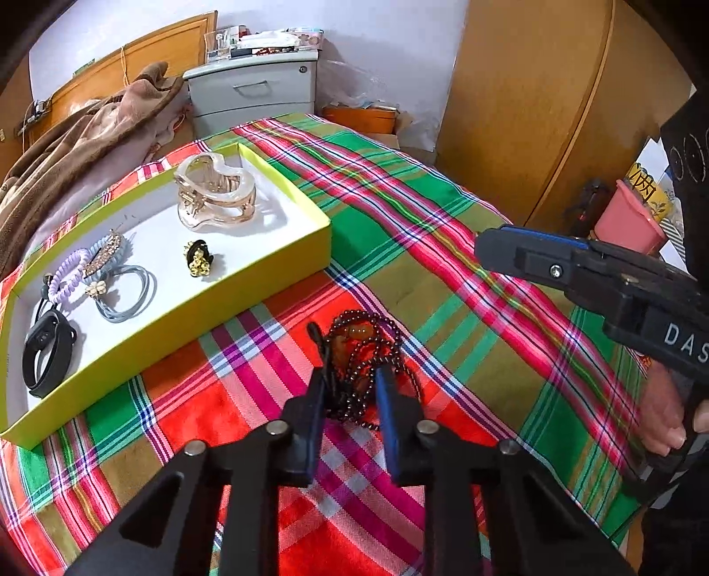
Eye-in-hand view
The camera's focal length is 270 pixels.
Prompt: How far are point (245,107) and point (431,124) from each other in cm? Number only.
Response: 91

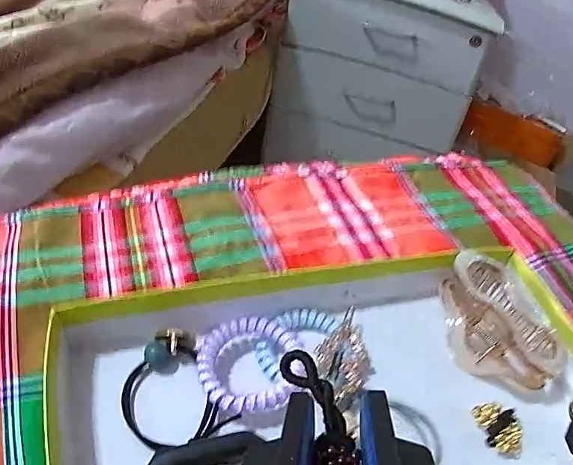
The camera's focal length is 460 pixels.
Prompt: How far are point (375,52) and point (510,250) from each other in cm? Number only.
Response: 64

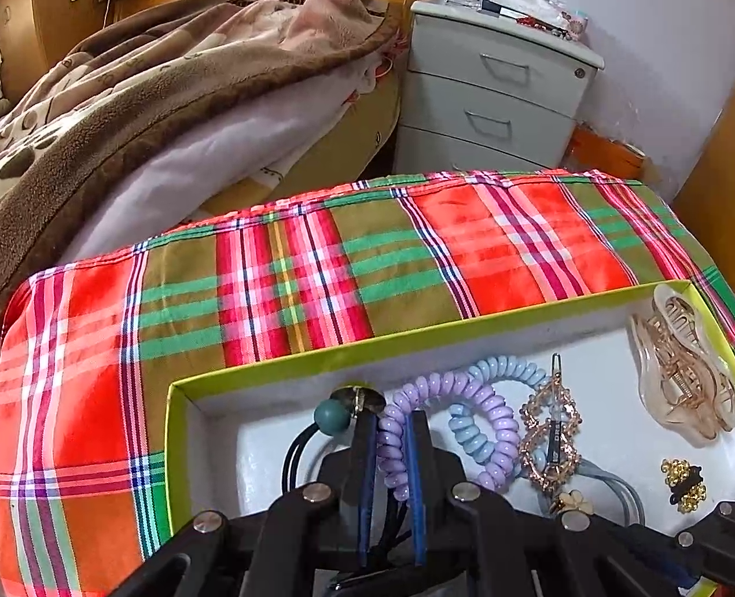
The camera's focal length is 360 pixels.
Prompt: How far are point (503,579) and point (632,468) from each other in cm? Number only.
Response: 13

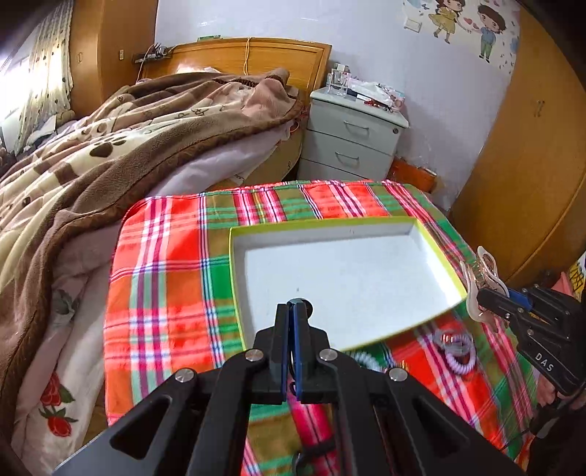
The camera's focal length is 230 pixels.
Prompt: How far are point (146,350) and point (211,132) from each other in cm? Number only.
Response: 50

